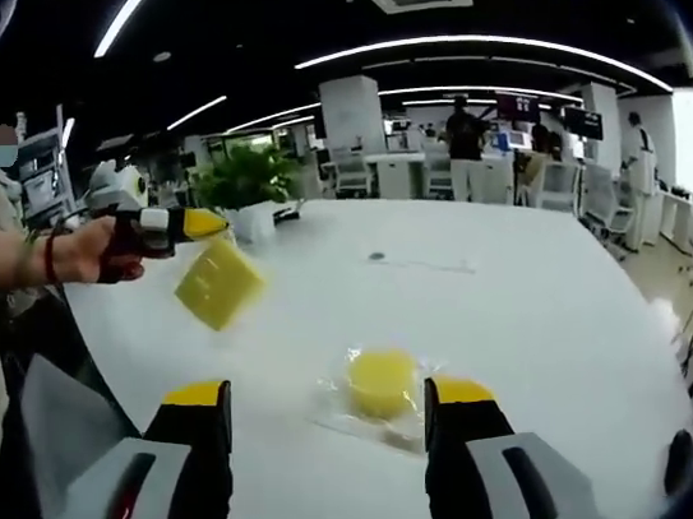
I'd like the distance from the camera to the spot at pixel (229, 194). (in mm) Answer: Close to 784 millimeters.
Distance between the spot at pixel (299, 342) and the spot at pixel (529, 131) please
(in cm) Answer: approx 360.5 centimeters
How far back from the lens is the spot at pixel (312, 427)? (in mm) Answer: Estimated at 266 millimeters.
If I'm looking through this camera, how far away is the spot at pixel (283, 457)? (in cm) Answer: Depth: 23.0 centimeters.
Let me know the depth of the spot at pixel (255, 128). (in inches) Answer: Depth: 209.2 inches.
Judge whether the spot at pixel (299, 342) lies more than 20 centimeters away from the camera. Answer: Yes.
